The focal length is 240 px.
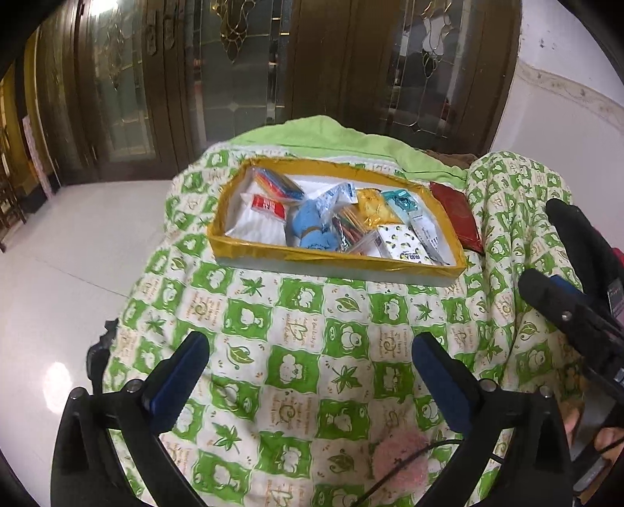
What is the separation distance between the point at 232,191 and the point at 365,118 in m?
0.887

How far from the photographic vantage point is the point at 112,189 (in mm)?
1181

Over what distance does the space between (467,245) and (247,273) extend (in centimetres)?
32.2

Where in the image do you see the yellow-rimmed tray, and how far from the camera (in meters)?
(336, 258), 0.227 meters

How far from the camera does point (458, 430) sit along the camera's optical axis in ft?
0.168

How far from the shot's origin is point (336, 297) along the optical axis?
245mm

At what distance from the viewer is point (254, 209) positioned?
0.807ft

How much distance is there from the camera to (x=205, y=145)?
110.6 cm

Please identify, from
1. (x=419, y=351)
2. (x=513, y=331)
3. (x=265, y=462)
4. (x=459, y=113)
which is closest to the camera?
(x=419, y=351)

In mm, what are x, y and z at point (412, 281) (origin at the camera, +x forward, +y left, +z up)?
(263, -117, -32)

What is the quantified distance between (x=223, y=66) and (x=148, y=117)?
539 millimetres

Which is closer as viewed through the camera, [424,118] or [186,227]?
[186,227]

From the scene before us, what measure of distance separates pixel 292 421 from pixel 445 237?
0.946 ft

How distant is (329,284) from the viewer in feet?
0.838

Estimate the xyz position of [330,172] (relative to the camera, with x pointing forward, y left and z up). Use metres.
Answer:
(0.366, -0.030, 0.129)

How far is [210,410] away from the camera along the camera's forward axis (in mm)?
153

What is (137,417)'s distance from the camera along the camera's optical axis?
0.043m

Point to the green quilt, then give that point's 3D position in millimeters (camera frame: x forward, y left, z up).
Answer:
(296, 344), at (207, 14, -82)

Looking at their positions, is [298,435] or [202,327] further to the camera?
[202,327]

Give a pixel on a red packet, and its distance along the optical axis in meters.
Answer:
(457, 215), 0.347 meters
